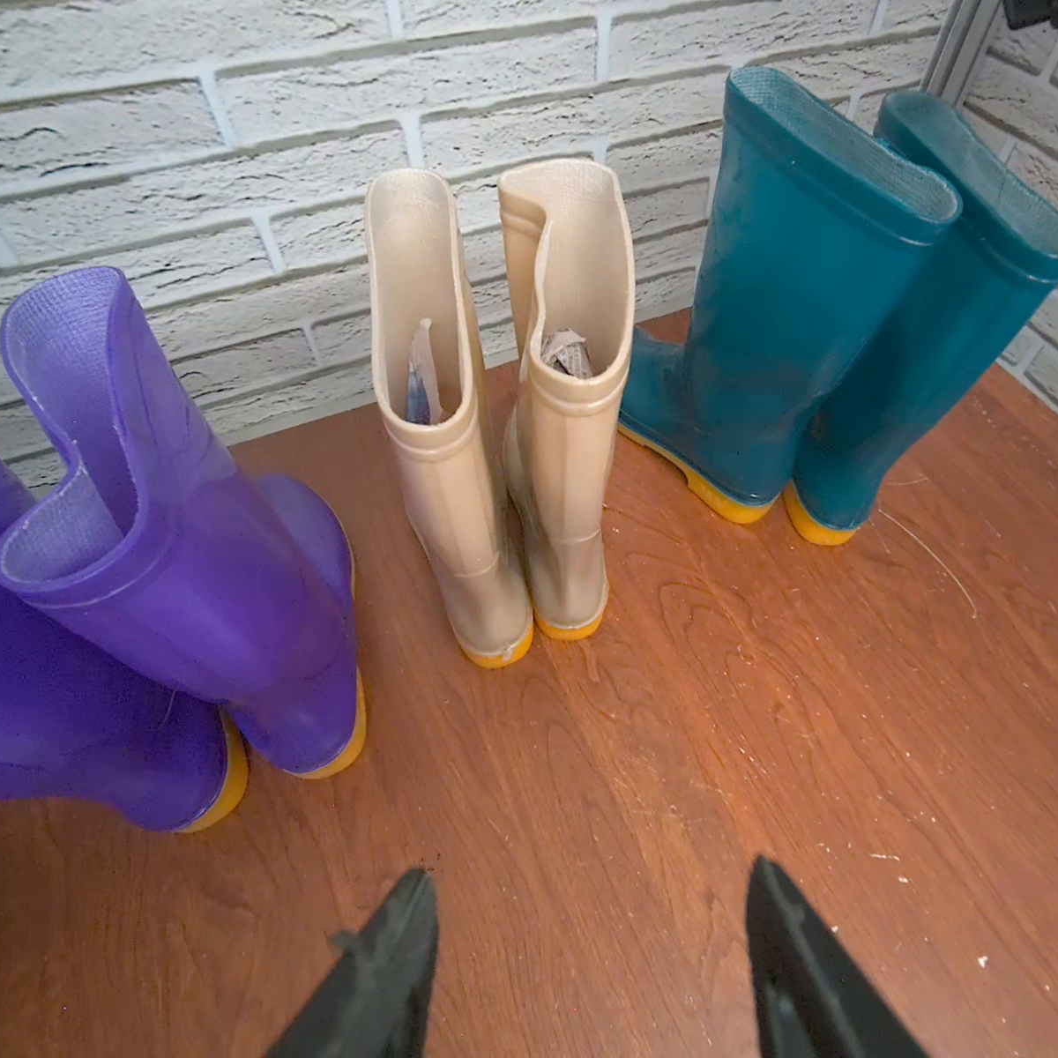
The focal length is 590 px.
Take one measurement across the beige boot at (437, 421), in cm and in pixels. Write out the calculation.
Real size: about 29.1 cm
Edge pixels: (390, 171), (484, 666)
Apparent size = sqrt((484 - 390)^2 + (666 - 171)^2) = 504 px
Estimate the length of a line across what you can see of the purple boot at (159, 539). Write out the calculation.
Real size: about 26.3 cm
Edge pixels: (7, 367), (354, 758)
Apparent size = sqrt((354 - 7)^2 + (758 - 367)^2) = 523 px
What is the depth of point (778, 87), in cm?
29.5
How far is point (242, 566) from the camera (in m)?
0.240
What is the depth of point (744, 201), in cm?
31.8
